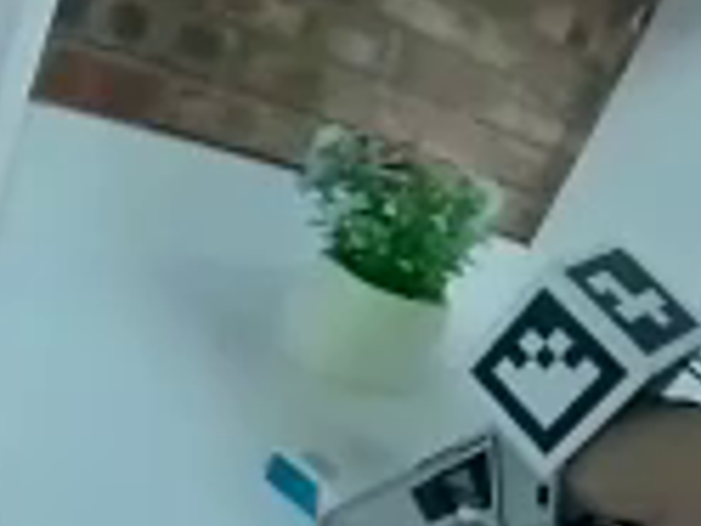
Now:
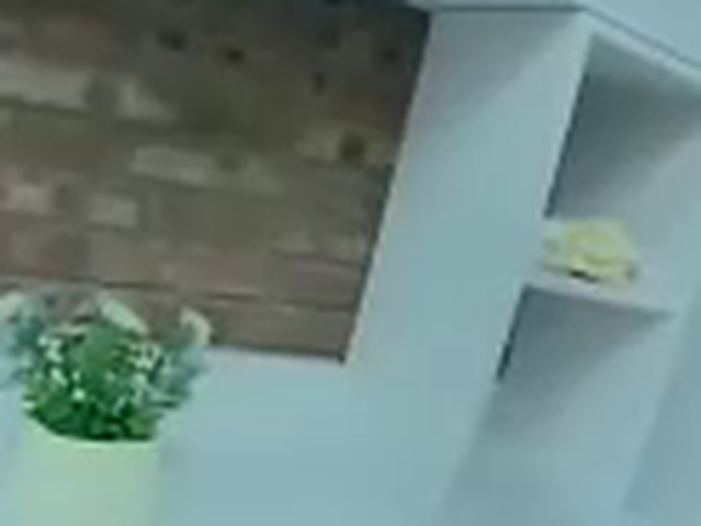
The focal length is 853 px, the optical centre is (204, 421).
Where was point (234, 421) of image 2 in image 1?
hidden
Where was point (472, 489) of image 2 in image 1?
hidden
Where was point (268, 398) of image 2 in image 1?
hidden
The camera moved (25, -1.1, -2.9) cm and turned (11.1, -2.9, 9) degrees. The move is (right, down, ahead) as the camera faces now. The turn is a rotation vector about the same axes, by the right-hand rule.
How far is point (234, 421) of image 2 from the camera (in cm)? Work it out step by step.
Match in image 1: hidden, so can't triangulate
Estimated depth ~ 95.9 cm
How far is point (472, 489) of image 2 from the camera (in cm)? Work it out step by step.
Match in image 1: hidden, so can't triangulate
Estimated depth ~ 95.1 cm
